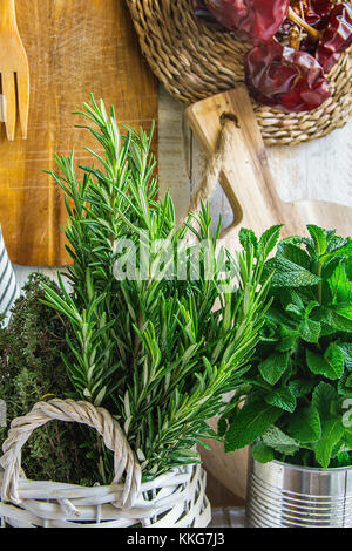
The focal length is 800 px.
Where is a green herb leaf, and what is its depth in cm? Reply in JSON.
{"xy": [290, 273], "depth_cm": 51.2}
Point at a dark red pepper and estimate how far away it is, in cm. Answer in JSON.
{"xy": [285, 77], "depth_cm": 62.4}
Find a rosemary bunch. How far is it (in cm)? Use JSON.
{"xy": [151, 300], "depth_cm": 46.3}
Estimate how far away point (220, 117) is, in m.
0.660
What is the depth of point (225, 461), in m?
0.672
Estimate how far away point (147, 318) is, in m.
0.465
